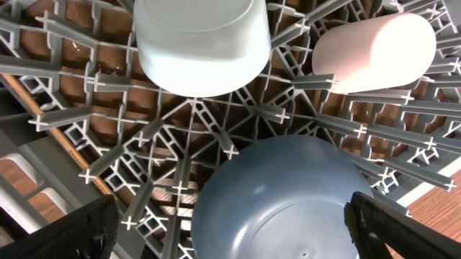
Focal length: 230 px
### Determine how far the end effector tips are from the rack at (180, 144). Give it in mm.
185mm

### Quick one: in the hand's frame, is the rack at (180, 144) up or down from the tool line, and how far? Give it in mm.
58mm down

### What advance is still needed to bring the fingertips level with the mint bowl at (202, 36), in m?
0.097m

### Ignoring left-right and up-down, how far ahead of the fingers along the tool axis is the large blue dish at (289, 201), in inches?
3.1in

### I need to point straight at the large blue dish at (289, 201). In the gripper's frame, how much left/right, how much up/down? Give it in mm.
50mm right, then 64mm down

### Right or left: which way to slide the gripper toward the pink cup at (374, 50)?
right

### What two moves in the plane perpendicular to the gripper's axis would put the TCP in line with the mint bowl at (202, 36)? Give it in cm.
1.8cm left, then 6.2cm up

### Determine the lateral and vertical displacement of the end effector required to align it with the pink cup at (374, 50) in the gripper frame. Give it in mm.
116mm right, then 51mm up

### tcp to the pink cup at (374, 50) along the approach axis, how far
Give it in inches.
4.9in

